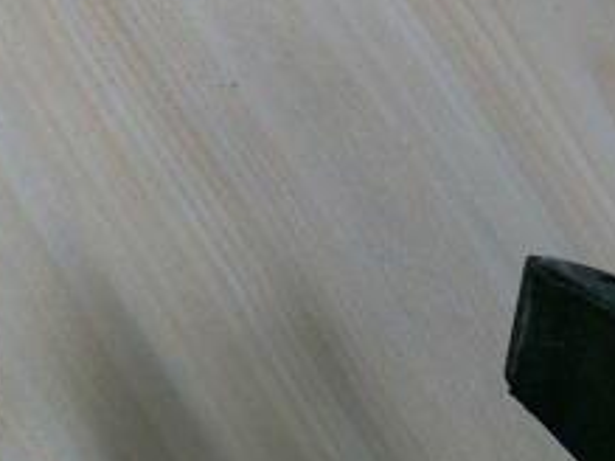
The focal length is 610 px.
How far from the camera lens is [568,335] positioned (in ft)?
0.29

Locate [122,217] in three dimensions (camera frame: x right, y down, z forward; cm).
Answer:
(-4.1, -0.3, 13.1)

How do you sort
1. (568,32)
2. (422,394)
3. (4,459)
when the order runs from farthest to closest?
1. (568,32)
2. (422,394)
3. (4,459)

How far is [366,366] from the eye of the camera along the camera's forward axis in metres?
0.14

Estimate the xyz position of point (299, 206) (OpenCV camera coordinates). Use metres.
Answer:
(-0.002, -0.005, 0.140)

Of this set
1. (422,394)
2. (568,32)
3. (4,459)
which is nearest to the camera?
(4,459)

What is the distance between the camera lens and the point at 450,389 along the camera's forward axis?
0.14 m

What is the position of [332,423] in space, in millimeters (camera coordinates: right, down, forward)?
(5, 42, 134)

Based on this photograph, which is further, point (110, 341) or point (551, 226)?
point (551, 226)

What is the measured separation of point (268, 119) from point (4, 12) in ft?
0.22

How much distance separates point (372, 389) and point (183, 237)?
0.173 ft

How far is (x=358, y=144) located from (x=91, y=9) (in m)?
0.07

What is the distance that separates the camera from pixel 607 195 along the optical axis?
6.18 inches

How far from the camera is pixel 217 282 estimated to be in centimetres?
13.3

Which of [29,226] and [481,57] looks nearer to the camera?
[29,226]

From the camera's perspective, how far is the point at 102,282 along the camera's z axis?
0.13m

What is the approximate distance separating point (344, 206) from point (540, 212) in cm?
4.6

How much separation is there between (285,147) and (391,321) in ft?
0.15

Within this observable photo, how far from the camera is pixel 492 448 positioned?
0.14 metres

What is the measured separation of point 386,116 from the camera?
14.8cm

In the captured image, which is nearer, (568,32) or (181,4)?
(181,4)

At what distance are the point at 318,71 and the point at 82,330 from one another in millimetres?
80

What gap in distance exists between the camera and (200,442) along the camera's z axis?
127mm
